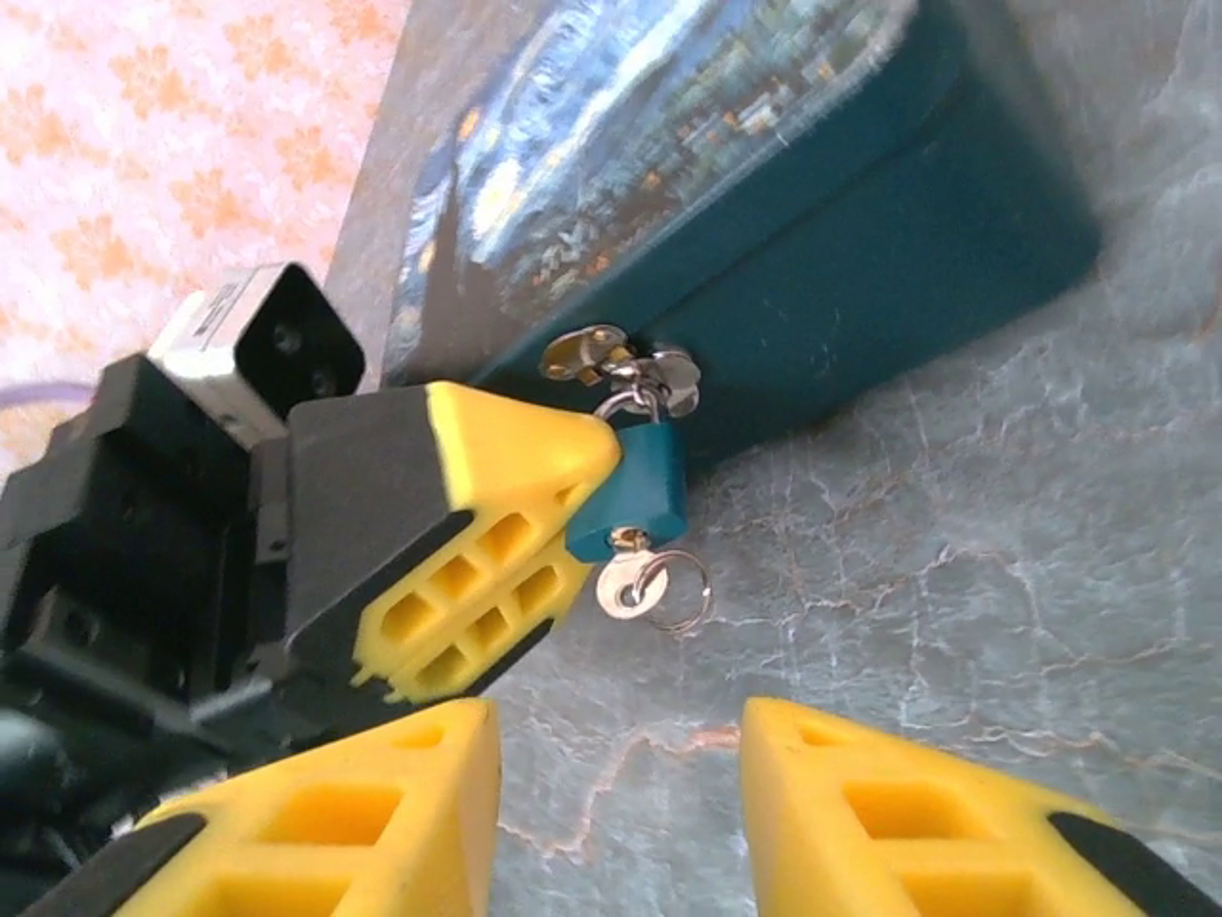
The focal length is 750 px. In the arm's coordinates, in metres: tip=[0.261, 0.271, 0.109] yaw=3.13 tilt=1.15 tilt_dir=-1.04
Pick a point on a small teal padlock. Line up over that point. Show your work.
Small teal padlock: at (646, 488)
Going straight down, the gripper lands at: (976, 758)
Gap right in the picture ≈ -0.023 m
Gap up in the picture ≈ 0.048 m
Picture right, in the arm's axes = (cos(yaw), sin(yaw)) = (cos(3.13), sin(3.13)) = (-1.000, 0.012)
Picture up, in the arm's axes = (-sin(yaw), cos(yaw)) = (-0.012, -1.000)
Move = gap right · picture right + gap up · picture up = -0.023 · (-1.000, 0.012) + 0.048 · (-0.012, -1.000) = (0.022, -0.048) m
Goal = tip + move = (0.261, 0.271) + (0.022, -0.048) = (0.283, 0.223) m
Distance to move = √(0.022² + (-0.048)²) = 0.053 m
Lined up before moving (within 0.02 m)? 0.053 ≥ 0.02, so no
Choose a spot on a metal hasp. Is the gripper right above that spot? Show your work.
Metal hasp: at (608, 358)
Going straight down, the gripper lands at: (976, 758)
Gap right in the picture ≈ -0.026 m
Gap up in the picture ≈ 0.076 m
Picture right, in the arm's axes = (cos(yaw), sin(yaw)) = (cos(3.13), sin(3.13)) = (-1.000, 0.012)
Picture up, in the arm's axes = (-sin(yaw), cos(yaw)) = (-0.012, -1.000)
Move = gap right · picture right + gap up · picture up = -0.026 · (-1.000, 0.012) + 0.076 · (-0.012, -1.000) = (0.025, -0.076) m
Goal = tip + move = (0.261, 0.271) + (0.025, -0.076) = (0.286, 0.195) m
Distance to move = √(0.025² + (-0.076)²) = 0.080 m
Lined up (within 0.02 m)? 0.080 ≥ 0.02, so no
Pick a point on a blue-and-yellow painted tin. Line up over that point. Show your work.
Blue-and-yellow painted tin: at (764, 211)
Going straight down, the gripper lands at: (976, 758)
Gap right in the picture ≈ 0.018 m (as if seen from straight overhead; perspective puts the point's pixel left of the landing spot)
Gap up in the picture ≈ 0.083 m
Picture right, in the arm's axes = (cos(yaw), sin(yaw)) = (cos(3.13), sin(3.13)) = (-1.000, 0.012)
Picture up, in the arm's axes = (-sin(yaw), cos(yaw)) = (-0.012, -1.000)
Move = gap right · picture right + gap up · picture up = 0.018 · (-1.000, 0.012) + 0.083 · (-0.012, -1.000) = (-0.019, -0.083) m
Goal = tip + move = (0.261, 0.271) + (-0.019, -0.083) = (0.242, 0.188) m
Distance to move = √((-0.019)² + (-0.083)²) = 0.085 m
Lined up before moving (within 0.02 m)? 0.085 ≥ 0.02, so no
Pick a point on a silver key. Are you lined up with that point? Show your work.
Silver key: at (627, 585)
Going straight down, the gripper lands at: (976, 758)
Gap right in the picture ≈ -0.098 m
Gap up in the picture ≈ 0.055 m
Picture right, in the arm's axes = (cos(yaw), sin(yaw)) = (cos(3.13), sin(3.13)) = (-1.000, 0.012)
Picture up, in the arm's axes = (-sin(yaw), cos(yaw)) = (-0.012, -1.000)
Move = gap right · picture right + gap up · picture up = -0.098 · (-1.000, 0.012) + 0.055 · (-0.012, -1.000) = (0.097, -0.056) m
Goal = tip + move = (0.261, 0.271) + (0.097, -0.056) = (0.358, 0.215) m
Distance to move = √(0.097² + (-0.056)²) = 0.112 m
Lined up (within 0.02 m)? 0.112 ≥ 0.02, so no
